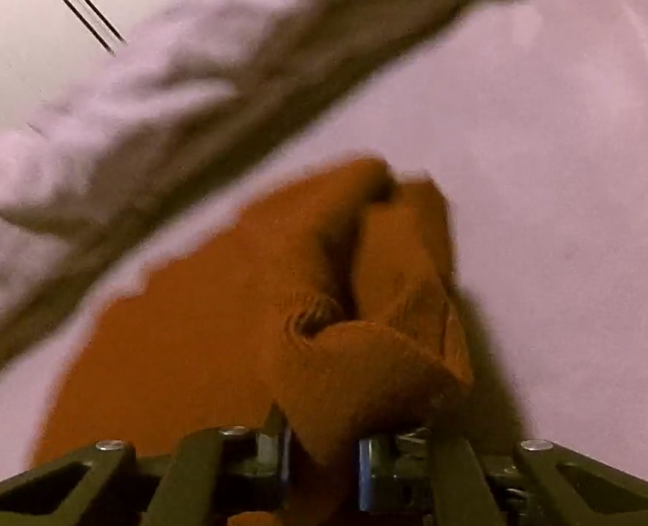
how far past the point at (322, 160) is the point at (278, 118), depth-wise
Give it in m.
0.090 metres.

Who is nearer to the camera, the point at (250, 97) or the point at (603, 6)?
The point at (603, 6).

Could you estimate how far the point at (56, 27) is from the camera? Give it in m.
1.808 metres.

Give me the range from the camera to the point at (339, 427). Give it in m.
0.105 metres.

Estimate the camera's range to the point at (267, 39). Give it in m.
0.433 metres.

Any idea how far the point at (250, 97) is from the point at (322, 160)? Give it in m.
0.120 metres.

Measure the point at (267, 39) to the point at (56, 27), straight line. Give it in m.
1.826 metres.

